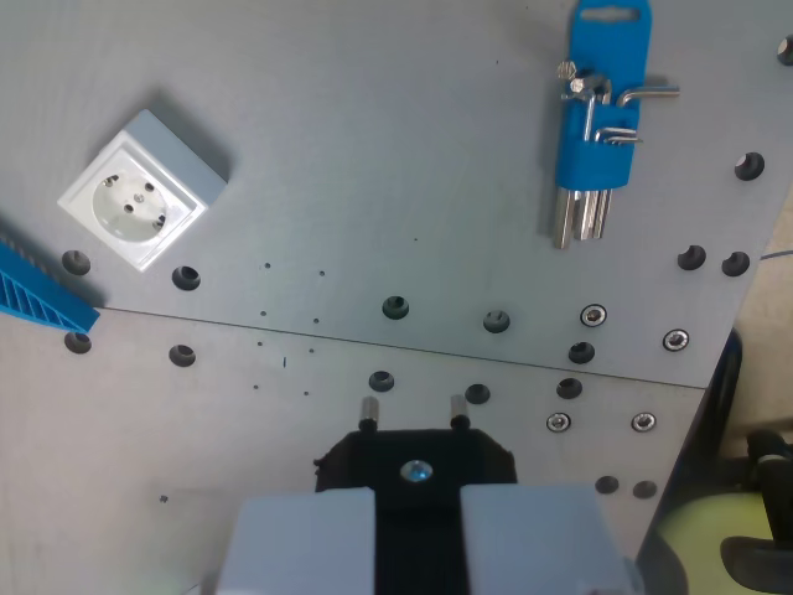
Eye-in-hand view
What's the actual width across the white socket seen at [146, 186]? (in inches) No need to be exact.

approximately 3 inches

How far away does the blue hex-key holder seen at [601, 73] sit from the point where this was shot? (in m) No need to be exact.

approximately 0.43 meters

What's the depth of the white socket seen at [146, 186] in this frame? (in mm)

approximately 436 millimeters

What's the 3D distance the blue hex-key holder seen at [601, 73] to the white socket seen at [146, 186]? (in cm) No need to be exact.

approximately 26 centimeters

